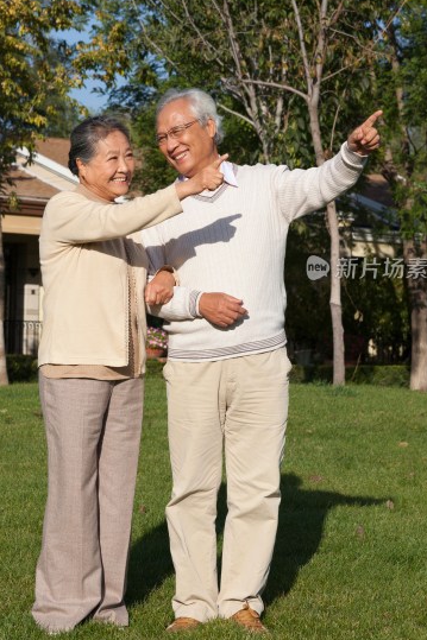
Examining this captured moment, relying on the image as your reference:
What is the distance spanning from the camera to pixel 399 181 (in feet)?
76.6

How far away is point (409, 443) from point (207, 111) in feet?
22.2

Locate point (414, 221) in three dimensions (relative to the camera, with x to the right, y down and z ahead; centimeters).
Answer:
(359, -176, 2223)

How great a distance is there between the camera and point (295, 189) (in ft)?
18.3

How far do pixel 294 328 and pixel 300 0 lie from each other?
867 centimetres

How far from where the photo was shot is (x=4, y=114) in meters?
19.2

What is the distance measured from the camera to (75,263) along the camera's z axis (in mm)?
5350

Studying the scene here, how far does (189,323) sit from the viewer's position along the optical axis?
551 centimetres

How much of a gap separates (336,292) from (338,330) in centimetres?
61

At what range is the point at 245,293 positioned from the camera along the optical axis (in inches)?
217

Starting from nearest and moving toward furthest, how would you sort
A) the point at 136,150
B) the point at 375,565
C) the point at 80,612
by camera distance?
the point at 80,612 → the point at 375,565 → the point at 136,150

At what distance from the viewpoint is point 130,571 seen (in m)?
6.72

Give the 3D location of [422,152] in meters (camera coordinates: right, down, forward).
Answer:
(3.86, -3.09, 22.92)

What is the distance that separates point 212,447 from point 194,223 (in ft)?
3.29

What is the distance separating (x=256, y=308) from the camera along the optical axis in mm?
5526

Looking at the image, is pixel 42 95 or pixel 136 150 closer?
pixel 42 95

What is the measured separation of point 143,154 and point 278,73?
10039 mm

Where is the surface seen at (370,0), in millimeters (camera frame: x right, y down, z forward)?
(2493, -5075, 19603)

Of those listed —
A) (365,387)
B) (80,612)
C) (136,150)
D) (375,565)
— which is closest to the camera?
(80,612)

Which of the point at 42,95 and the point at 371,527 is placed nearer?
the point at 371,527

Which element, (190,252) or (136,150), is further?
(136,150)

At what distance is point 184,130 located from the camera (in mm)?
5386

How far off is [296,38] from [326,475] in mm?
11218
